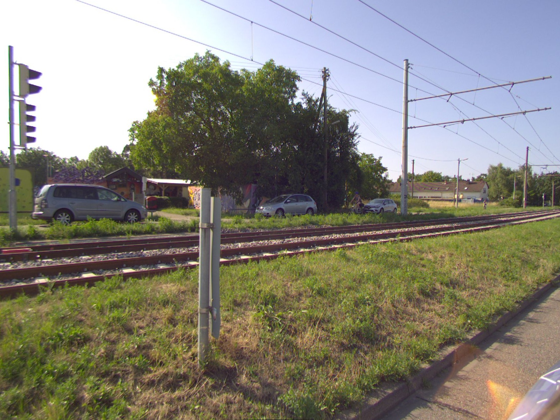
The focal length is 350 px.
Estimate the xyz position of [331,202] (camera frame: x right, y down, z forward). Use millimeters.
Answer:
(4444, -649, 30353)

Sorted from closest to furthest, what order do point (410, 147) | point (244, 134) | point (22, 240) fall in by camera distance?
1. point (22, 240)
2. point (410, 147)
3. point (244, 134)

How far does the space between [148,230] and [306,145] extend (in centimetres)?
1917

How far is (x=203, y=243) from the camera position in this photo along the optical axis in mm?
9228

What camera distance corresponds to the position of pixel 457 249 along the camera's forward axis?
25.3ft

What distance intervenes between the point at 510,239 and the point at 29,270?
11705mm

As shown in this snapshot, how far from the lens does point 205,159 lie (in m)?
26.2

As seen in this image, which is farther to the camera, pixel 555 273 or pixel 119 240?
pixel 119 240

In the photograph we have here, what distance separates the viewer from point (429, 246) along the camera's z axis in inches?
294

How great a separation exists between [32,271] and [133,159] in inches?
1102

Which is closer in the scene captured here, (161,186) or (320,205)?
(320,205)

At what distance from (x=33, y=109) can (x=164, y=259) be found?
19.1 ft

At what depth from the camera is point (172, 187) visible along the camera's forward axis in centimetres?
4674

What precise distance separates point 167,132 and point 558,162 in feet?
205

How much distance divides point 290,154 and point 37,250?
21.0m

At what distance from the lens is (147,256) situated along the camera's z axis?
7.13 metres

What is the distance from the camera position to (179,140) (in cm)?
2518

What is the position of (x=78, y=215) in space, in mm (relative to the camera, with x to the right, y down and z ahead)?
(-8038, 198, 13696)

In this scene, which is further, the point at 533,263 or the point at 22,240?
the point at 22,240

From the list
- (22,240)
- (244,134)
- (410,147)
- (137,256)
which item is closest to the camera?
(137,256)

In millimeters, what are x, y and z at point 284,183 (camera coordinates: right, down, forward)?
(403, -2245, 30132)

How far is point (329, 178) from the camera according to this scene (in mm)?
29487

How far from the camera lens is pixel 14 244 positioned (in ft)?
27.0
